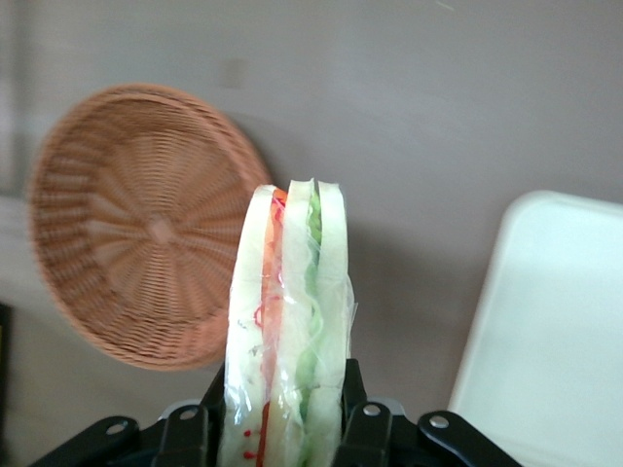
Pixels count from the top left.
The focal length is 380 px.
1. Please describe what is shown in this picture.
A black gripper is holding a wrapped sandwich above a grey surface, with a round brown woven basket on the left and a white tray on the right.
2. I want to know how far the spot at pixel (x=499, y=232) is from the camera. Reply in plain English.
35.5cm from the camera.
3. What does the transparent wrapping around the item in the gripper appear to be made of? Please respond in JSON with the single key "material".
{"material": "plastic"}
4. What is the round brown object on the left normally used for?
Holding or carrying items.
